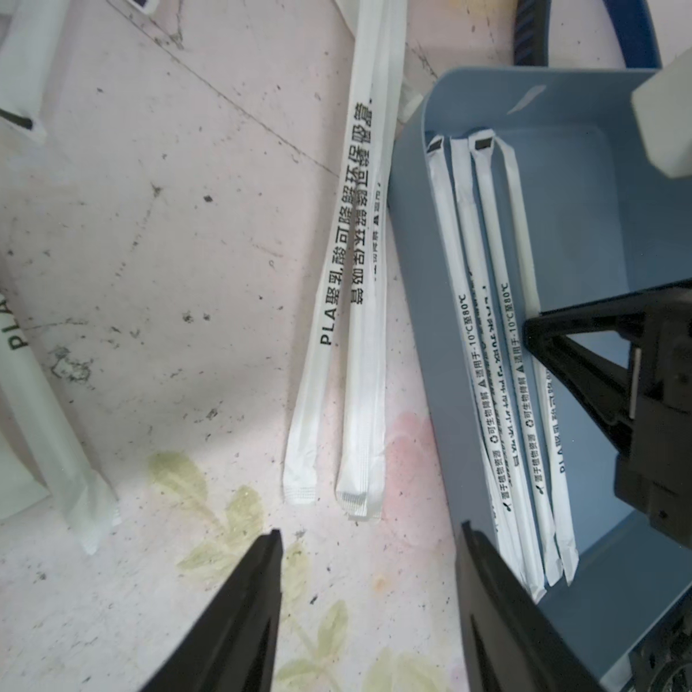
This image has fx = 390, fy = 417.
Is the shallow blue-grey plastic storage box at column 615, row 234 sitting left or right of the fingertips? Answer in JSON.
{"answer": "right"}
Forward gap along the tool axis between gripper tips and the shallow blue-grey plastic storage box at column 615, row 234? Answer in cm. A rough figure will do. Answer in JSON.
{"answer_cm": 19}
